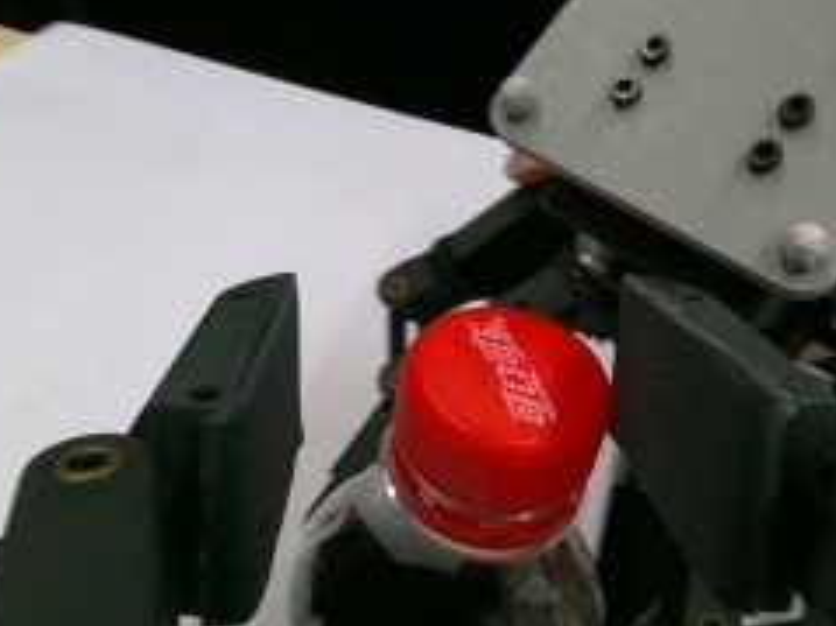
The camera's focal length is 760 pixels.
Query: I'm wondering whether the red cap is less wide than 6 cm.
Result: yes
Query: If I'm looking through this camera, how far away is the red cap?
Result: The red cap is at a depth of 10.3 cm.
